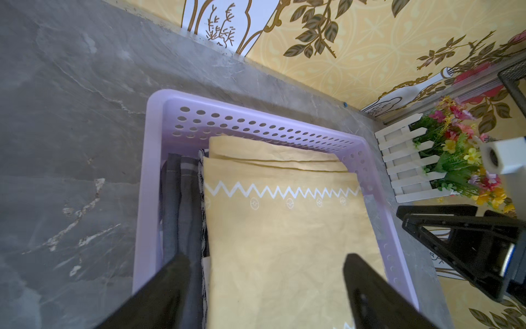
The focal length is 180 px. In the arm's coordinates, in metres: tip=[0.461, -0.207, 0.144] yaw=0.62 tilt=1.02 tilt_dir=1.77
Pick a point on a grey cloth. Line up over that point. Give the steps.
Grey cloth: at (181, 199)
Going straight down, the gripper lands at: (216, 258)
Error right in the picture ≈ -0.028 m
Error up in the picture ≈ 0.049 m
Picture right, in the arm's axes = (cos(yaw), sin(yaw)) = (cos(0.62), sin(0.62)) = (0.814, 0.581)
Picture up, in the arm's axes = (-sin(yaw), cos(yaw)) = (-0.581, 0.814)
Move = error right × picture right + error up × picture up = -0.028 × (0.814, 0.581) + 0.049 × (-0.581, 0.814) = (-0.051, 0.024) m
Target = tip + move = (0.461, -0.207) + (-0.051, 0.024) = (0.410, -0.183) m
Distance to move = √((-0.051)² + 0.024²) = 0.056 m
Already lined up (within 0.02 m)? 0.056 ≥ 0.02, so no
